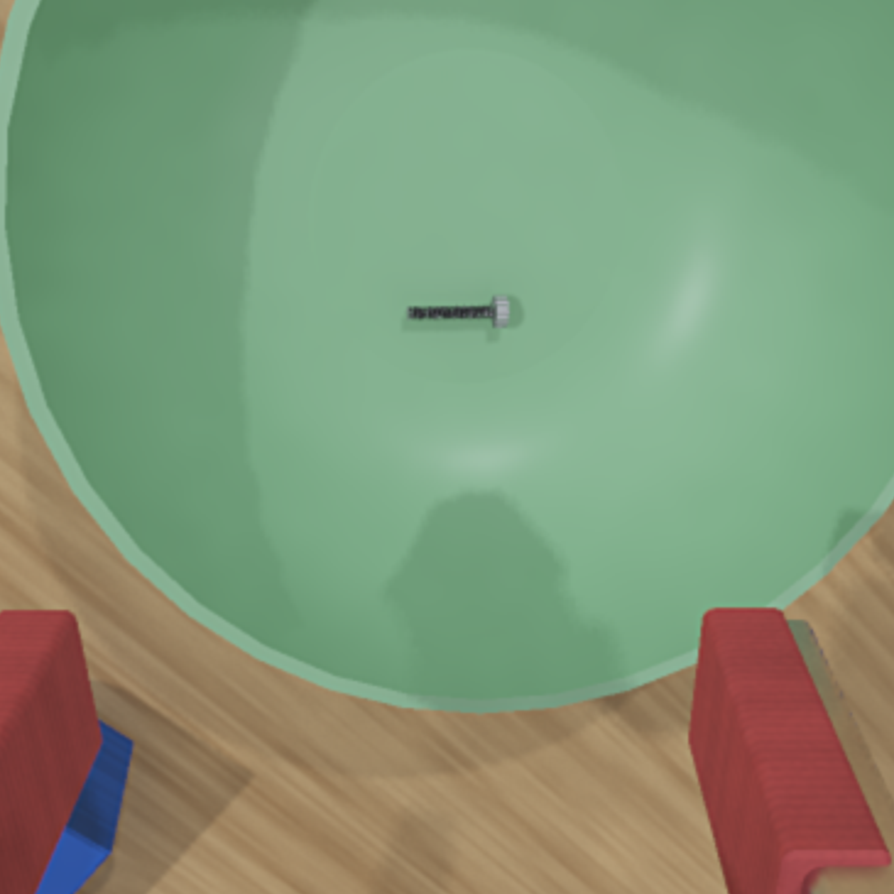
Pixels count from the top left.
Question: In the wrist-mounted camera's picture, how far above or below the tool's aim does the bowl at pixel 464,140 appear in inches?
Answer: up by 1.6

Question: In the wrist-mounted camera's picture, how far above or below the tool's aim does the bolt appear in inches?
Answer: up by 0.3

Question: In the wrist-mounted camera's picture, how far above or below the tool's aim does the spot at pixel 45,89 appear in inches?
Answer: up by 2.3

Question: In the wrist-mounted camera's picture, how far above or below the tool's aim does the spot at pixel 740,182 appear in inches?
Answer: up by 1.3

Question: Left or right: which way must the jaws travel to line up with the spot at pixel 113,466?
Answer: left

